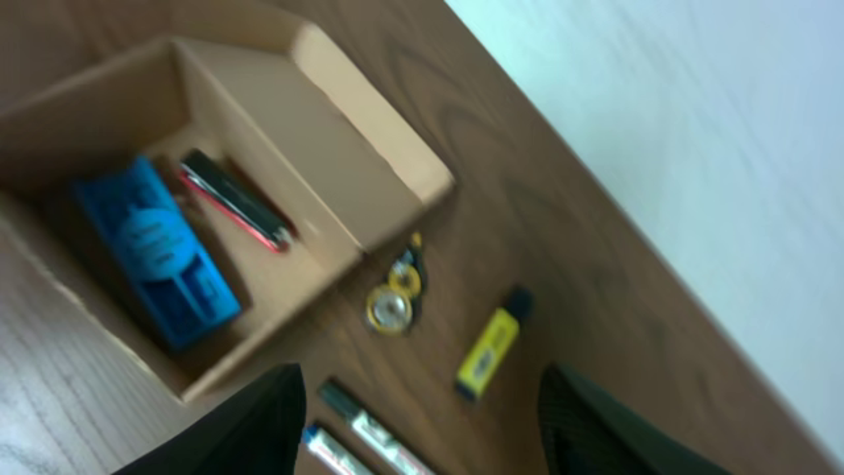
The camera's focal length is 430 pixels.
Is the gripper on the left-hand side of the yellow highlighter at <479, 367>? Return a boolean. true
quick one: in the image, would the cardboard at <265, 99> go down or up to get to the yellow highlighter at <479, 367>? down
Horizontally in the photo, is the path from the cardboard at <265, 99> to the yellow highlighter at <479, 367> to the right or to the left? right
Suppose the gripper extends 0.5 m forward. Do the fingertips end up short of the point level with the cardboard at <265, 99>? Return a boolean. false
